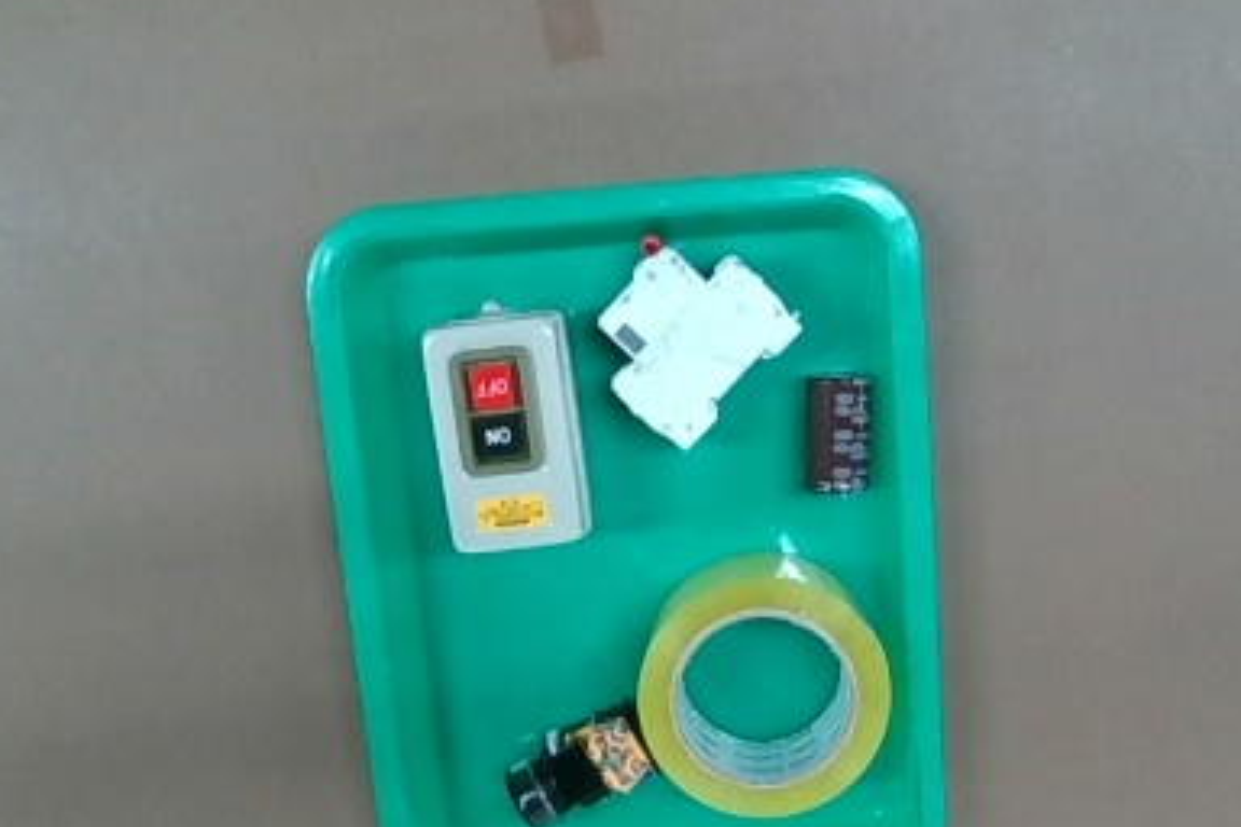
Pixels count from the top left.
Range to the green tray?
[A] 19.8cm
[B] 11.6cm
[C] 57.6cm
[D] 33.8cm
C
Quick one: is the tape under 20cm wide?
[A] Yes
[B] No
A
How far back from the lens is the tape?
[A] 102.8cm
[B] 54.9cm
B
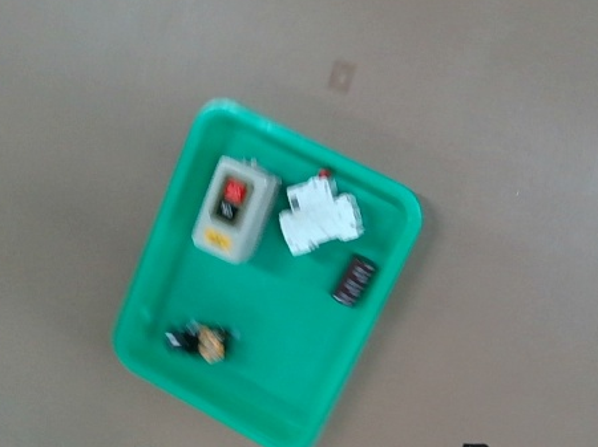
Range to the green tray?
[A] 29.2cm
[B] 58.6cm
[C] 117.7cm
B
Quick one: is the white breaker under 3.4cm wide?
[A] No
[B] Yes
A
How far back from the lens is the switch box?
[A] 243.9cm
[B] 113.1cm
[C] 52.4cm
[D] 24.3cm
C
